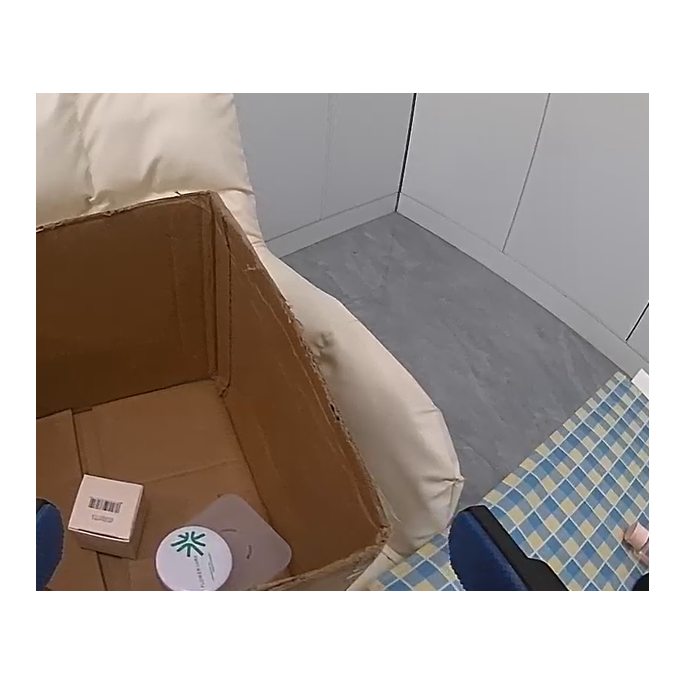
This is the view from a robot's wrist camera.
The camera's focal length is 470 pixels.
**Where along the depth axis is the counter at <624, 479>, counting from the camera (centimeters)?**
42.1 cm

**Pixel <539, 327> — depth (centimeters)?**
131.3 cm

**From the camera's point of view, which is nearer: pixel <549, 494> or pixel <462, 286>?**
pixel <549, 494>

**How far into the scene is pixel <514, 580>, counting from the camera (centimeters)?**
7.9 cm

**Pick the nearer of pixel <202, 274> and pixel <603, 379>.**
pixel <202, 274>

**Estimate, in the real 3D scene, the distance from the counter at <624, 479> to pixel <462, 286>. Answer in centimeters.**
103.7 cm

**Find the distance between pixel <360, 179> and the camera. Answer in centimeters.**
155.1 cm

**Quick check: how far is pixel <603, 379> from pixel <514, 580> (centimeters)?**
132.2 cm

